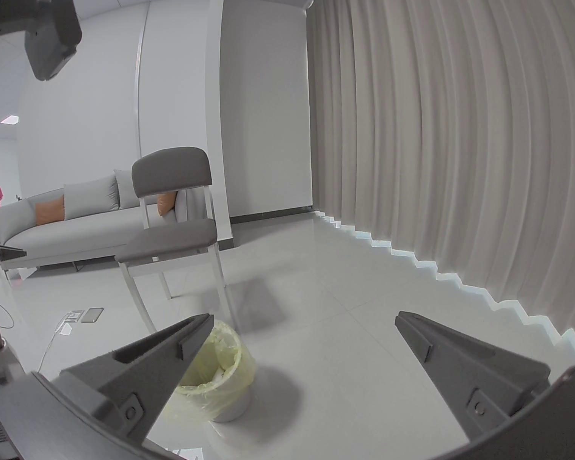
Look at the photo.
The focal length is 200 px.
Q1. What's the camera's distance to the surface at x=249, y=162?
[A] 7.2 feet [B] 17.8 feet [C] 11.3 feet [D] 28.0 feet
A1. [A]

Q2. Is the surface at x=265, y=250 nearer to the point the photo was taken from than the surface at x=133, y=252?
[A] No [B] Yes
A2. [A]

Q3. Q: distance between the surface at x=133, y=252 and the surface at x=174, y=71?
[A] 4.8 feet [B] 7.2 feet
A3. [B]

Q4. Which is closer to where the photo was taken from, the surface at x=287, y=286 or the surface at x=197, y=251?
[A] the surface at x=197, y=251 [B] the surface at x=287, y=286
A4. [A]

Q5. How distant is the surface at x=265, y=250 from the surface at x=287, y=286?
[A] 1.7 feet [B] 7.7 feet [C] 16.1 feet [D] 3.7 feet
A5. [A]

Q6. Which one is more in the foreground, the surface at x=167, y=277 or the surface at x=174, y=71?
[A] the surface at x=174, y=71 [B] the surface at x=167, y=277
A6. [B]

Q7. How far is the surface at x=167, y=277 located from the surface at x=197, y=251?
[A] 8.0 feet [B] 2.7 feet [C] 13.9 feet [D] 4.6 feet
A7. [B]

